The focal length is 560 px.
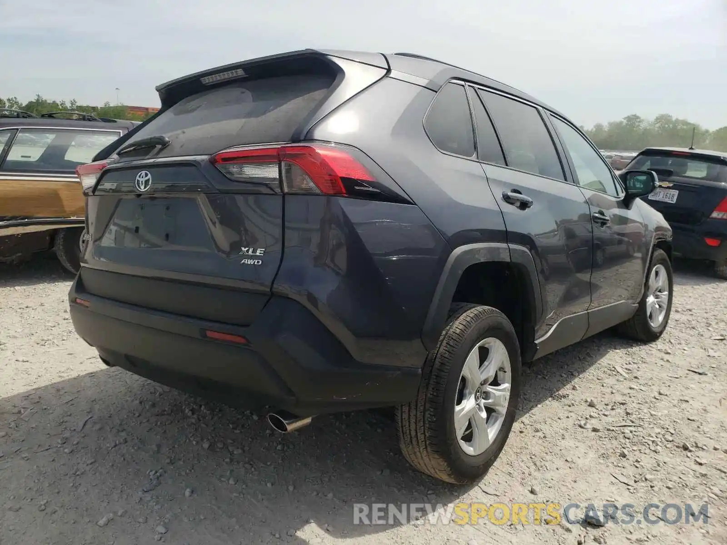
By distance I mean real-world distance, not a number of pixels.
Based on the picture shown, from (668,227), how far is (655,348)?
3.41 feet

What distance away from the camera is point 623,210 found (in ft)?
12.8

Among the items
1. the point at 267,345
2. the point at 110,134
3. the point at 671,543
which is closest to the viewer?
the point at 267,345

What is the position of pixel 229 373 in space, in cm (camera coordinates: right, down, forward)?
(-47, 35, 196)

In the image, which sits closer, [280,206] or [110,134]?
[280,206]

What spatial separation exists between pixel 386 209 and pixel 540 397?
2081mm

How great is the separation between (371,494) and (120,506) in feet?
3.38

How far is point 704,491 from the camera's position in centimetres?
254

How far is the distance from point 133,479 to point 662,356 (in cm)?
379

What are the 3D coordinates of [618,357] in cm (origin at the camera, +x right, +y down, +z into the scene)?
(193, 64, 426)

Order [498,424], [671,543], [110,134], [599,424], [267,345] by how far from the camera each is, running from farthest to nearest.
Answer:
[110,134], [599,424], [498,424], [671,543], [267,345]

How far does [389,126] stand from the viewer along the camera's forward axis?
2.15 meters

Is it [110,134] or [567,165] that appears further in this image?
[110,134]

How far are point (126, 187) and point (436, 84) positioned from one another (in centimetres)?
140

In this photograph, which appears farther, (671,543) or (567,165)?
(567,165)

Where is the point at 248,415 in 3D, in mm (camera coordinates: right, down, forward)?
(-626, 777, 3053)

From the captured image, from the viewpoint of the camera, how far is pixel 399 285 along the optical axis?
199 centimetres

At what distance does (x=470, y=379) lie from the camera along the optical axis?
239 centimetres

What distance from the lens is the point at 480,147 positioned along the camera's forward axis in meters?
2.65

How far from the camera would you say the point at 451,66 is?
2688 millimetres

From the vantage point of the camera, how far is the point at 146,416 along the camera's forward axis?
300 centimetres

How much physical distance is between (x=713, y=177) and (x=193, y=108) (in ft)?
23.2

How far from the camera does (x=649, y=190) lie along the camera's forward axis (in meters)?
4.04
